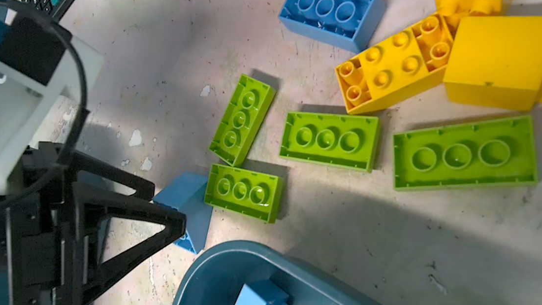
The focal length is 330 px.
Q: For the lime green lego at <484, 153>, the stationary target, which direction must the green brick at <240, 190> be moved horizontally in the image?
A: right
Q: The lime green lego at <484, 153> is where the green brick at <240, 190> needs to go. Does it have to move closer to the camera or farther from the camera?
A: closer
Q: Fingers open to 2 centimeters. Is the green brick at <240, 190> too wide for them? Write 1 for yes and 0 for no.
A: 1
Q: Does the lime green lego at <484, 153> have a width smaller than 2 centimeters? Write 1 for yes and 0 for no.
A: 0
